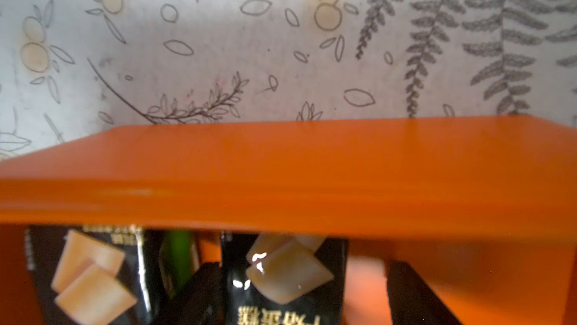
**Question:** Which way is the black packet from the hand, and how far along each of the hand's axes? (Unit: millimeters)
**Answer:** 7 millimetres to the left, 0 millimetres down and 8 millimetres back to get there.

